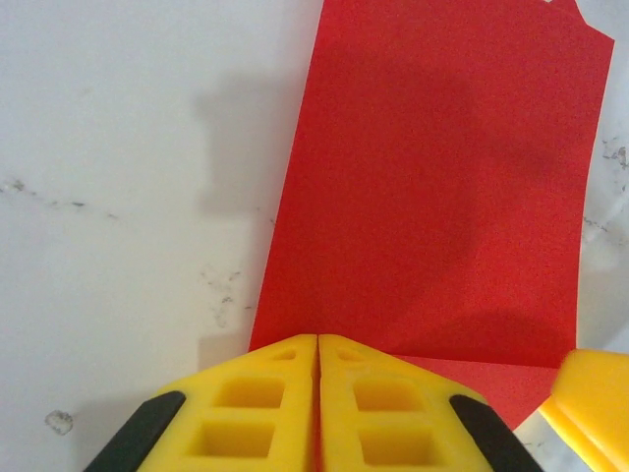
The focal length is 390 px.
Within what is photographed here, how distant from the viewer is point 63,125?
66 millimetres

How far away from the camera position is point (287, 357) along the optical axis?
7.9 cm

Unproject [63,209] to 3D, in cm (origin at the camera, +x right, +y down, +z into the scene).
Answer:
(-4.4, -0.4, 6.8)

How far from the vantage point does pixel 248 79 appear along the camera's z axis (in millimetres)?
77

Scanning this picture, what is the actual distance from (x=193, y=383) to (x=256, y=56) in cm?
6.3

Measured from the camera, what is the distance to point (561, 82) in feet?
0.366

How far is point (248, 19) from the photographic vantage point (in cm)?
7.6

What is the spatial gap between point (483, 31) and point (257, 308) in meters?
0.090

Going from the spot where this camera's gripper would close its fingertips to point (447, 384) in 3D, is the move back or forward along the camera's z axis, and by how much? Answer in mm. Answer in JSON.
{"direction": "back", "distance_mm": 29}

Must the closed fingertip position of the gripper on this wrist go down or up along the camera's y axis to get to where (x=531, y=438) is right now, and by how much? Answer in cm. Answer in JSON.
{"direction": "down", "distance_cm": 4.3}

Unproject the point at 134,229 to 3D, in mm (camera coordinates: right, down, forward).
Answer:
(-34, -1, 73)

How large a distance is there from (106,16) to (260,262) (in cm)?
5.3

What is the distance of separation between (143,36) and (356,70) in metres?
0.044

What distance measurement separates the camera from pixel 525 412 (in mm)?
125

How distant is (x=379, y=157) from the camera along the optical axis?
0.091 metres

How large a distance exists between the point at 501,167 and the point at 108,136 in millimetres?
97

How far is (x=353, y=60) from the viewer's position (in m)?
0.085

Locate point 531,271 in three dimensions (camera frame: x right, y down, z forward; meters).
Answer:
(0.067, 0.012, 0.118)

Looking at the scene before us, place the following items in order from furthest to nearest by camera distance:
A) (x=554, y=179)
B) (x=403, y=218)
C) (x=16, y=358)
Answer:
(x=554, y=179)
(x=403, y=218)
(x=16, y=358)

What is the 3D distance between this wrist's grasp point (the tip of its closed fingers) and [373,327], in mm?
16

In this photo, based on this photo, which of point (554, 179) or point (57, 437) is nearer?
point (57, 437)

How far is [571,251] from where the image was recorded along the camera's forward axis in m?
0.126

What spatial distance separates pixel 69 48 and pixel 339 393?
2.90 inches

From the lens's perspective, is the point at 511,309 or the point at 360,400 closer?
the point at 360,400

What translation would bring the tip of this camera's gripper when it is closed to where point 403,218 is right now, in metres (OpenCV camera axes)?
(0.021, -0.034, 0.001)

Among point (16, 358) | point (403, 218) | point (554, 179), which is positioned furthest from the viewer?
point (554, 179)
